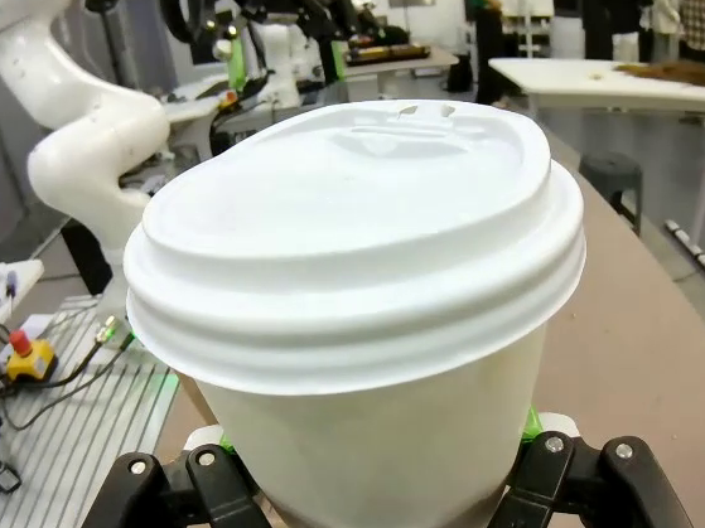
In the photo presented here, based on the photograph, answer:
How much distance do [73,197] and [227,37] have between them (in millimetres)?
366

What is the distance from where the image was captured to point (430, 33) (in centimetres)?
547.1

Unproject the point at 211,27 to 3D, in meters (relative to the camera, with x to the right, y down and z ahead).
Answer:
(-0.116, -0.193, 0.328)

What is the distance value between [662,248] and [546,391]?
2114 mm

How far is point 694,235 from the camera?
193.9cm

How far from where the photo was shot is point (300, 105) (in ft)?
6.664

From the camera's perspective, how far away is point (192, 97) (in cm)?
240.7

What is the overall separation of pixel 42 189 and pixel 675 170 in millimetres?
3518

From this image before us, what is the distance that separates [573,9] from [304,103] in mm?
4918

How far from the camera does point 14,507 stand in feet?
1.575

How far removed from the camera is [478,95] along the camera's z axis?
401.6 cm

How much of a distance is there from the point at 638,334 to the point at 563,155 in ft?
9.534

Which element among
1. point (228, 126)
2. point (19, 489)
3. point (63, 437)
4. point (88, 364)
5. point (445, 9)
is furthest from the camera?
point (445, 9)

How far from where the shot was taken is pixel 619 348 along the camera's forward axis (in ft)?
1.374

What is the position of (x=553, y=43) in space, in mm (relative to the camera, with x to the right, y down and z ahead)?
(2070, -2287, 4054)

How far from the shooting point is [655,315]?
44.4cm

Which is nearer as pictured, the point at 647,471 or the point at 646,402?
the point at 647,471

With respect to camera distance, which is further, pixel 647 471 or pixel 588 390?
pixel 588 390

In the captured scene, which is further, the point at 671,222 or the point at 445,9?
the point at 445,9

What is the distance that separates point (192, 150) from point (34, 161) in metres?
1.814

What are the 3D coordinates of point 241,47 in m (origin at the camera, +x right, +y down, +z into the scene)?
(-0.093, -0.181, 0.346)

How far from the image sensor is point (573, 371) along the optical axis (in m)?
0.410

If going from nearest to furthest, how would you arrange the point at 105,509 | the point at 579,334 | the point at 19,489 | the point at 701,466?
the point at 105,509, the point at 701,466, the point at 579,334, the point at 19,489
